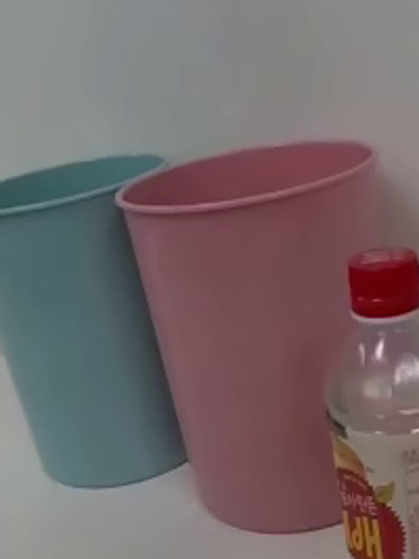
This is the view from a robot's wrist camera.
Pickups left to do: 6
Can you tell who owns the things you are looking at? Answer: No, I can't tell who owns them from what I see.
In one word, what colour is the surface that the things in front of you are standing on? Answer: White
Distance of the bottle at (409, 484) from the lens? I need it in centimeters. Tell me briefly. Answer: Maybe 35.0 centimetres.
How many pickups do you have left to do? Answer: I have 6 pickups left to do.
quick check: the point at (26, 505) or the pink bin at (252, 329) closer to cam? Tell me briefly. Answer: The pink bin at (252, 329) sits closer.
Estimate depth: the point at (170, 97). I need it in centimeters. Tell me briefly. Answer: The depth is 65.9 centimetres.
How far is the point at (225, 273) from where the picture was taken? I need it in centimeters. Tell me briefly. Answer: Its depth is about 46.3 centimetres.
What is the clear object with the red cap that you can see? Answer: It is a plastic bottle with a printed label.
